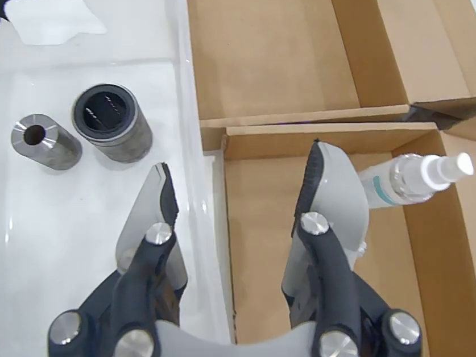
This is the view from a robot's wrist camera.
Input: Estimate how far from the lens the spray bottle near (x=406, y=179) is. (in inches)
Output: 8.0 inches
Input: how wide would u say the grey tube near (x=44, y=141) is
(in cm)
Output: 3.7 centimeters
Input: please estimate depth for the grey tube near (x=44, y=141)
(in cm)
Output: 21.9 centimeters
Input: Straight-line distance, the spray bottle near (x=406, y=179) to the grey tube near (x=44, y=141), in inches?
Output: 11.4 inches
